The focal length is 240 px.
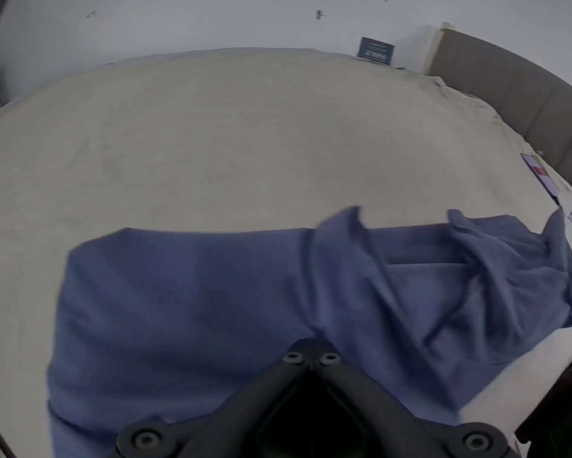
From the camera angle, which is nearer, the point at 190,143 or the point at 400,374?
the point at 400,374

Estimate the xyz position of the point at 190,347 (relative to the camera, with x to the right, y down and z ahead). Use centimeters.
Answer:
(-5.7, 6.7, 12.2)

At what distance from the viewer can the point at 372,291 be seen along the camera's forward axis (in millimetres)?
146

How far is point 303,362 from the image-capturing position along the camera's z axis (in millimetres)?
84

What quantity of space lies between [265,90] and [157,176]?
26.0 cm

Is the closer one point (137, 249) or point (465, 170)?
point (137, 249)

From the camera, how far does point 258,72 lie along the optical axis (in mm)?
456

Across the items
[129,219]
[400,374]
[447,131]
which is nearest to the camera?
[400,374]

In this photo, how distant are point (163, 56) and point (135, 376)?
947 mm

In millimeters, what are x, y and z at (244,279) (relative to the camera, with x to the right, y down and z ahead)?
(-26, 31, 147)

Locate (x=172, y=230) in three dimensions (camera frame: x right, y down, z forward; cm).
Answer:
(-8.6, 0.1, 17.0)

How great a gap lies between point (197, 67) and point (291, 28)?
1.943 feet

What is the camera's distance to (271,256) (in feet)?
0.51

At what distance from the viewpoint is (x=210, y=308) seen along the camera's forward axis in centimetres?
13.7

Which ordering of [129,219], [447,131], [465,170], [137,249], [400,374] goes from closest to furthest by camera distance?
[400,374], [137,249], [129,219], [465,170], [447,131]

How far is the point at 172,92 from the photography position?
344 mm

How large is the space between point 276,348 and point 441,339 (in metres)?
0.11

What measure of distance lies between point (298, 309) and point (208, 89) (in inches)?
15.22

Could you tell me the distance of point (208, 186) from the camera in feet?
0.67

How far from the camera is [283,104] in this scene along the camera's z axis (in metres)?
0.33

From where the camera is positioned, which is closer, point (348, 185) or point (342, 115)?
point (348, 185)

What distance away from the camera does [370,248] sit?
0.16 metres

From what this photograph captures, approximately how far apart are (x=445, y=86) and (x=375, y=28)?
1.393 feet
